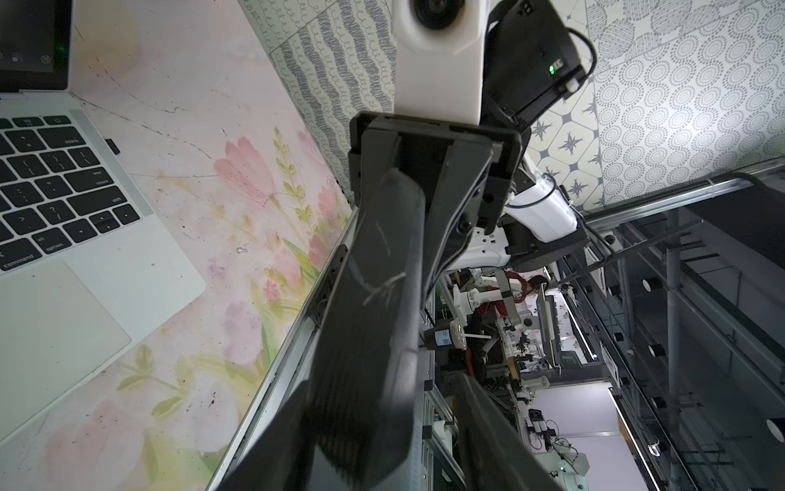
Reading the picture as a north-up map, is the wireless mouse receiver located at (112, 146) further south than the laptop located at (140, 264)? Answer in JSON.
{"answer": "no"}
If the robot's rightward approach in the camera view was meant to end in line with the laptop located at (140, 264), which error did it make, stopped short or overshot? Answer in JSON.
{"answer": "overshot"}
